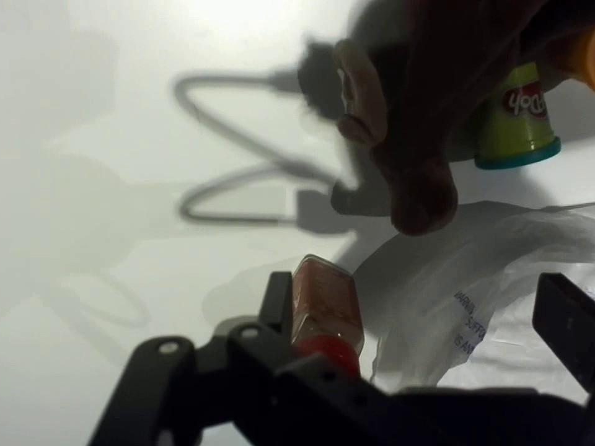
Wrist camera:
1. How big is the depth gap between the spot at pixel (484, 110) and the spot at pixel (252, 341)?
Roughly 15.3 centimeters.
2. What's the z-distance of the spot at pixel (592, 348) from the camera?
Roughly 12.1 centimeters.
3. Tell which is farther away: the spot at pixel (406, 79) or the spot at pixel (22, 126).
The spot at pixel (22, 126).
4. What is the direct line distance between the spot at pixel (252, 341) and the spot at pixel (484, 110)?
Roughly 21.8 centimeters.
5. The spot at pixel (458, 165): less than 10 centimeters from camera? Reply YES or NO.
NO.
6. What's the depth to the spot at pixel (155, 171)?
Roughly 31.7 centimeters.
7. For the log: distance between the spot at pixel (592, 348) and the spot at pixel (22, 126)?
Roughly 33.3 centimeters.
